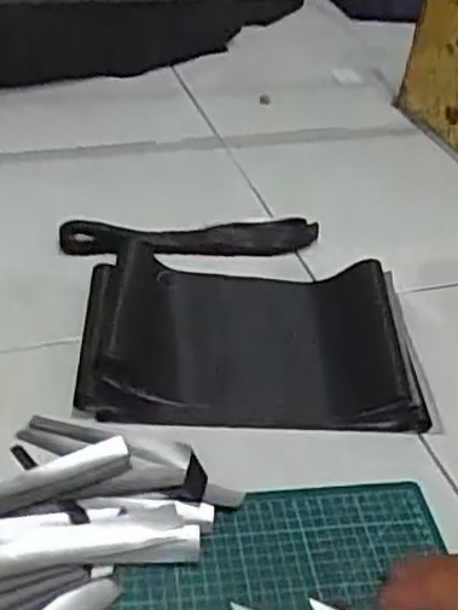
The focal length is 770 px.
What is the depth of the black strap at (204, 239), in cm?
88.8
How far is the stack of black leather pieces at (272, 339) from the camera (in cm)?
76.5
